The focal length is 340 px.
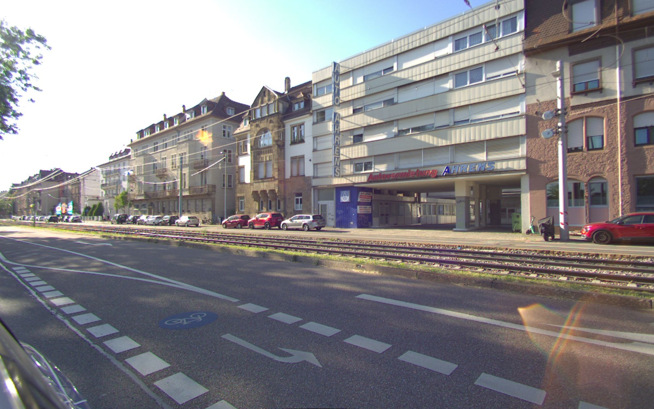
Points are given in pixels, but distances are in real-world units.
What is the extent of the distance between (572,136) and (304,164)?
76.5 ft

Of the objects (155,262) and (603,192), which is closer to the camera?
(155,262)

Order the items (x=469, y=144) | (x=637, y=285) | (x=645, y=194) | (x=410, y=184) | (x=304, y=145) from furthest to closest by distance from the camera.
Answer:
(x=304, y=145), (x=410, y=184), (x=469, y=144), (x=645, y=194), (x=637, y=285)

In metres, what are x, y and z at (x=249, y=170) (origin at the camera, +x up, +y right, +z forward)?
(4.07, -9.24, 43.16)

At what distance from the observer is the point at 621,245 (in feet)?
51.7

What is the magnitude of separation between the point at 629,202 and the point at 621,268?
46.4 ft

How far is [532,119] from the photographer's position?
22422 millimetres

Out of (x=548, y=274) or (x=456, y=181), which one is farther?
(x=456, y=181)

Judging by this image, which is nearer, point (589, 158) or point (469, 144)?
point (589, 158)

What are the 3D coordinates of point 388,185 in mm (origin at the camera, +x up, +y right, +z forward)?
(1555, 5917, 30128)

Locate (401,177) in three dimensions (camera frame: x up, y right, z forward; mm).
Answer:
(2126, 6673, 28551)

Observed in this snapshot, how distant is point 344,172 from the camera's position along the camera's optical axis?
32866 millimetres

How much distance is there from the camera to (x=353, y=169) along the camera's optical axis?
106 ft

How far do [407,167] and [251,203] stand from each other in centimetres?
2165

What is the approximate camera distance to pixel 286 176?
3838cm

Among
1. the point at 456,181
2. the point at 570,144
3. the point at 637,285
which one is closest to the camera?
the point at 637,285

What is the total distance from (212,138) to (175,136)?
1208 centimetres

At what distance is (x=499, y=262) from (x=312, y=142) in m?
27.2

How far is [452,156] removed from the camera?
26.0 m

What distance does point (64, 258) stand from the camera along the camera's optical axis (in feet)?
35.4

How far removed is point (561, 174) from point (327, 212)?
20437 mm

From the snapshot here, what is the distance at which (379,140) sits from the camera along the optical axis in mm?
30098

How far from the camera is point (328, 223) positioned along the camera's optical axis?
34394 mm
